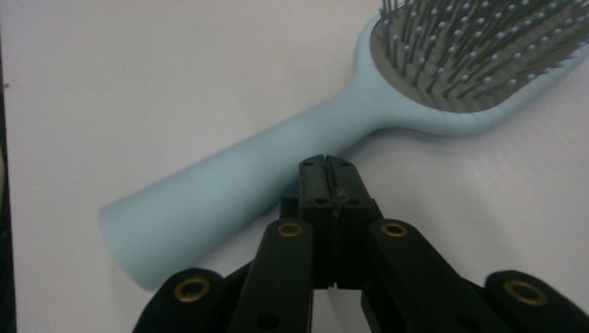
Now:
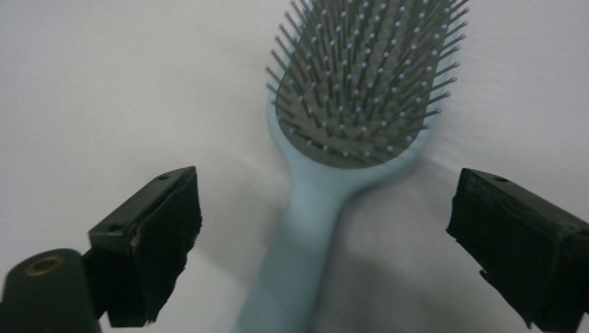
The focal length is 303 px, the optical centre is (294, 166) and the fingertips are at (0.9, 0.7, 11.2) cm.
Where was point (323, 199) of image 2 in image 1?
[371, 106]
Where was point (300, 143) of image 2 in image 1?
[379, 56]
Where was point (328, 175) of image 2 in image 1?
[385, 91]
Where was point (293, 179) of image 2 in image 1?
[353, 81]
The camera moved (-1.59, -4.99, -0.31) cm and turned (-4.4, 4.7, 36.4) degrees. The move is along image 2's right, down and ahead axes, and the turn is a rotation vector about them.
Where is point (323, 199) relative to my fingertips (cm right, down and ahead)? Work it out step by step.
Match in image 1: (371, 106)
Lens distortion: small
Without the rotation = (371, 106) rotated by (4.4, -4.7, -36.4) degrees = (290, 57)
Parallax in y = 57 - 199 = -142 px
Pixels from centre = 57 - 166 = -109 px
Depth = (focal length * move down - pixels from centre * move ahead) / parallax = (303 * (-4.99) - (-109) * (-0.31)) / (-142) = (-1511.97 - 33.79) / (-142) = -1545.76 / (-142) = 10.9 cm
Right of the camera = (x - centre x) * depth / focal length = (323 - 294) * 10.9 / 303 = 1.0 cm
Down from the camera = (y - centre y) * depth / focal length = (199 - 166) * 10.9 / 303 = 1.2 cm
Offset = (right, down, depth) - fingertips = (1.0, 1.2, 10.9) - (0.9, 0.7, 11.2) = (0.1, 0.5, -0.3) cm
Between the fingers? yes
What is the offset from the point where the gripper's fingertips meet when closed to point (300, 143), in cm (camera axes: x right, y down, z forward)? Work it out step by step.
Match in image 1: (379, 56)
Lens distortion: small
Without the rotation = (379, 56) rotated by (4.4, -4.7, -36.4) degrees = (266, 9)
Parallax in y = 9 - 143 = -134 px
Pixels from centre = 9 - 166 = -157 px
Depth = (focal length * move down - pixels from centre * move ahead) / parallax = (303 * (-4.99) - (-157) * (-0.31)) / (-134) = (-1511.97 - 48.67) / (-134) = -1560.64 / (-134) = 11.6 cm
Right of the camera = (x - centre x) * depth / focal length = (300 - 294) * 11.6 / 303 = 0.2 cm
Down from the camera = (y - centre y) * depth / focal length = (143 - 166) * 11.6 / 303 = -0.9 cm
Offset = (right, down, depth) - fingertips = (0.2, -0.9, 11.6) - (0.9, 0.7, 11.2) = (-0.7, -1.6, 0.4) cm
Between the fingers? maybe
